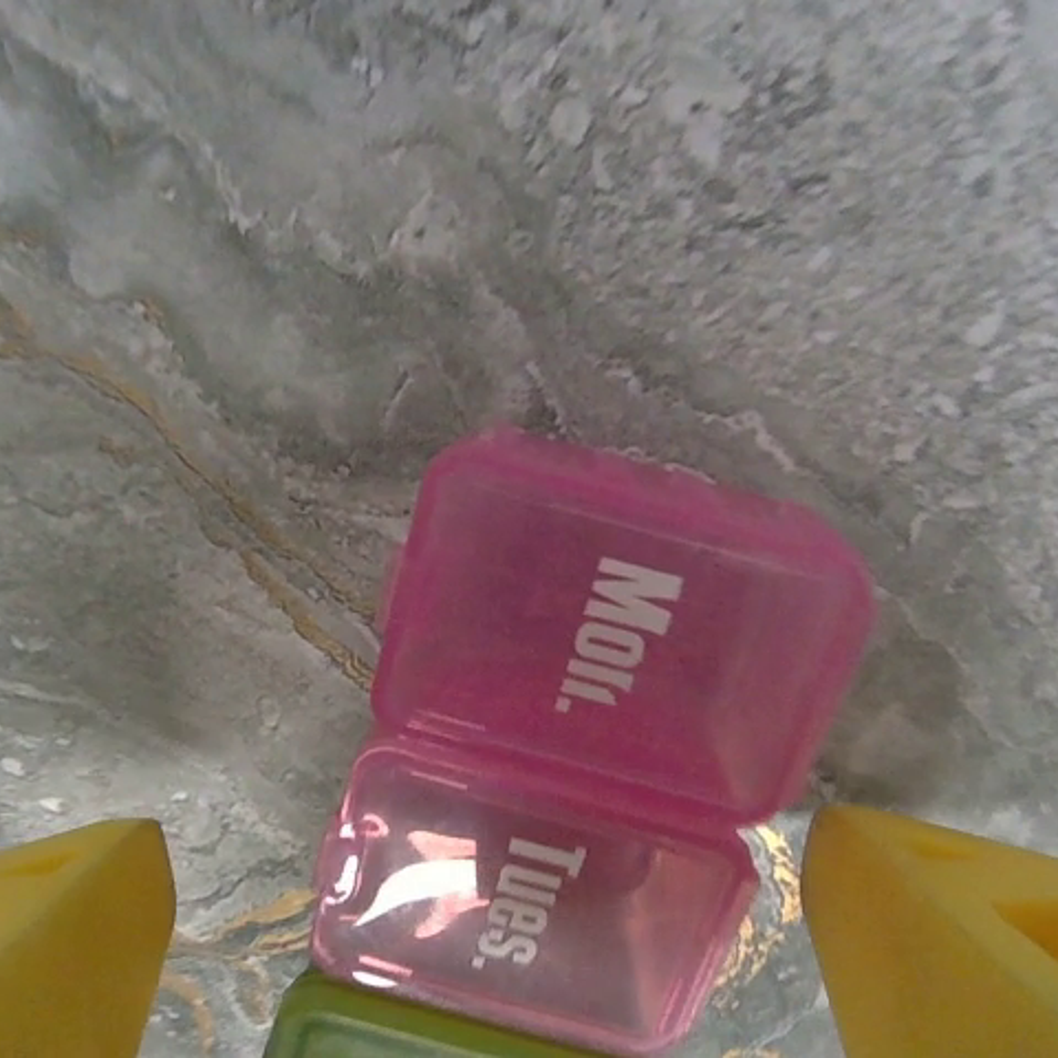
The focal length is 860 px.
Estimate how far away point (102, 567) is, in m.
0.100
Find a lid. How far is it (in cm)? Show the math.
Location: (483, 893)
Edge pixels: (325, 841), (721, 958)
Apparent size = sqrt((721 - 325)^2 + (958 - 841)^2) = 413 px
Real size: about 3.9 cm
Distance from the camera = focal length * real size / apparent size = 860 * 3.9 / 413 = 8.1 cm
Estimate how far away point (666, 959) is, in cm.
8.2
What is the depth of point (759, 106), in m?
0.081
